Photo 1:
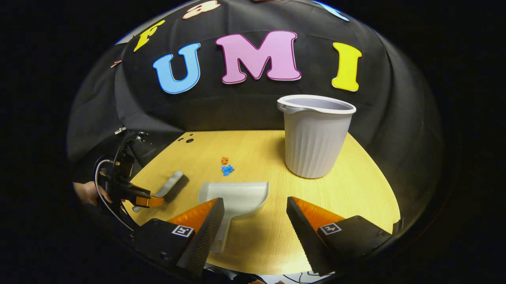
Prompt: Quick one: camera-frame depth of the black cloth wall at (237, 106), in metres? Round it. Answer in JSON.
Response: {"result_m": 0.60}

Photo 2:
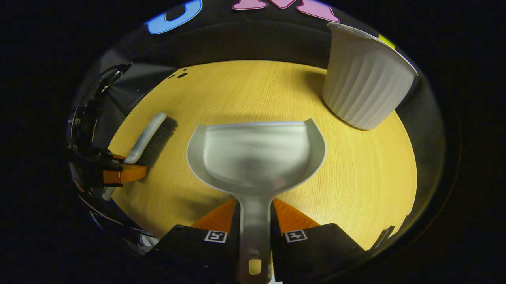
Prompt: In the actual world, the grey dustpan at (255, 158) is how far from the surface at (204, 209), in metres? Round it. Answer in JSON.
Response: {"result_m": 0.12}

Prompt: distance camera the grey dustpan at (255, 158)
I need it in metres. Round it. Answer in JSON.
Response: {"result_m": 0.18}

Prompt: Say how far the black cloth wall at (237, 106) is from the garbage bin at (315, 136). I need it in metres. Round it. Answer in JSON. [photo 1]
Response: {"result_m": 0.43}

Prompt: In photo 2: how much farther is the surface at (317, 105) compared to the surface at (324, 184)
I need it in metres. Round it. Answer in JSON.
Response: {"result_m": 0.09}

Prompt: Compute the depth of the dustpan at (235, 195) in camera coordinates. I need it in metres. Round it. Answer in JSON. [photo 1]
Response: {"result_m": 0.34}

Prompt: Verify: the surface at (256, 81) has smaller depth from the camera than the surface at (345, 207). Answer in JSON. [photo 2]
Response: {"result": false}

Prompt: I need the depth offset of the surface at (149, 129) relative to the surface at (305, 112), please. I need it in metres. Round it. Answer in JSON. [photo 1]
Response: {"result_m": 0.37}

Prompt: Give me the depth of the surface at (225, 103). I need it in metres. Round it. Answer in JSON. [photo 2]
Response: {"result_m": 0.27}

